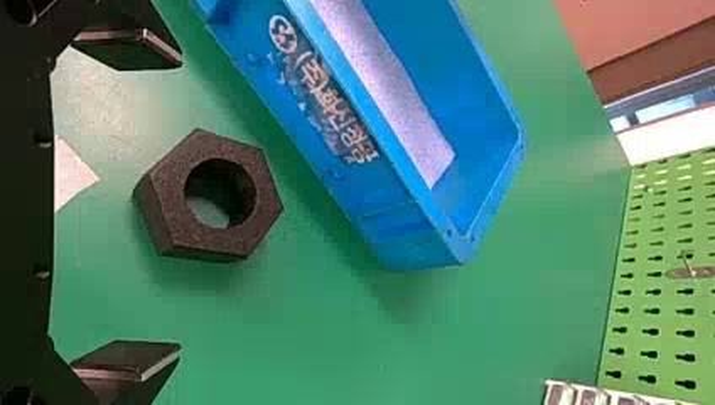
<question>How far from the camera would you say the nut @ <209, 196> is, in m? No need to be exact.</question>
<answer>About 0.30 metres.</answer>
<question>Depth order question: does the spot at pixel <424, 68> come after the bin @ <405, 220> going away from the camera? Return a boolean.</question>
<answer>true</answer>
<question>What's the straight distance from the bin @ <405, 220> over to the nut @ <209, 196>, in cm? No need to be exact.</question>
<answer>My estimate is 17 centimetres.</answer>
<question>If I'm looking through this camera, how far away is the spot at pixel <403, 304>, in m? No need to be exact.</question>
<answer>0.41 metres, roughly.</answer>
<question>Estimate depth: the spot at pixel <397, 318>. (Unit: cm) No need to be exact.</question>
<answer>Roughly 40 centimetres.</answer>
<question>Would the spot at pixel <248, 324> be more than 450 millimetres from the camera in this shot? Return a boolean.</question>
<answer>false</answer>
